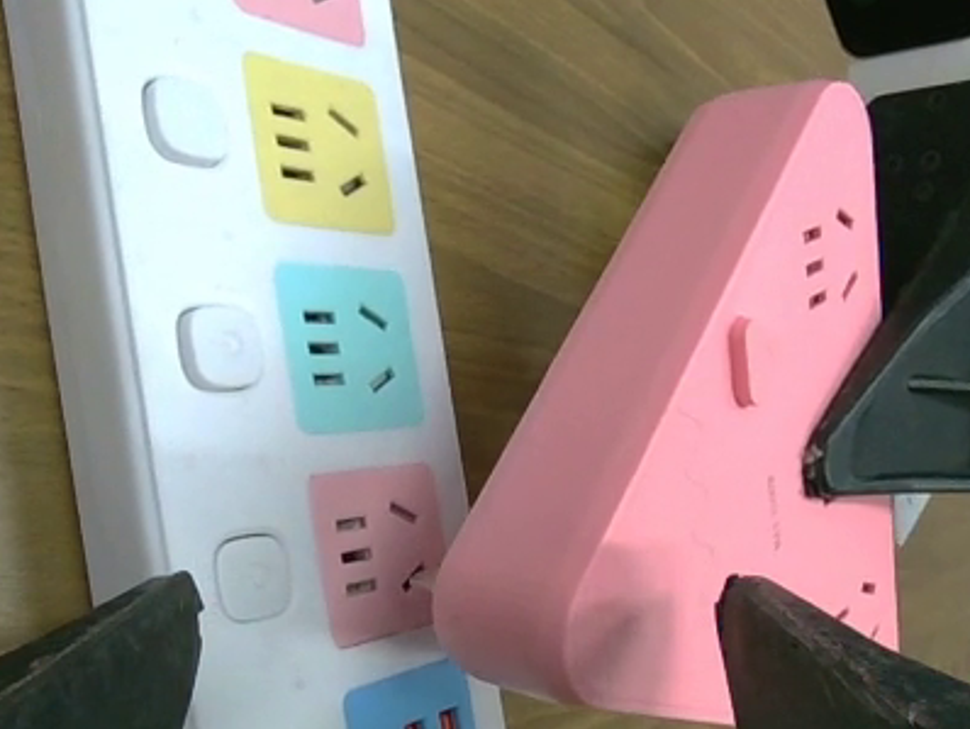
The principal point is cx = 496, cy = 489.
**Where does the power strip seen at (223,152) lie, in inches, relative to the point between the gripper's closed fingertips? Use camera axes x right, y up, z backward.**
-1.8, 3.1, -1.0

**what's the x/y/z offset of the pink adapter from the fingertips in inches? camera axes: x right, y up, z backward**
1.2, 0.7, -0.2

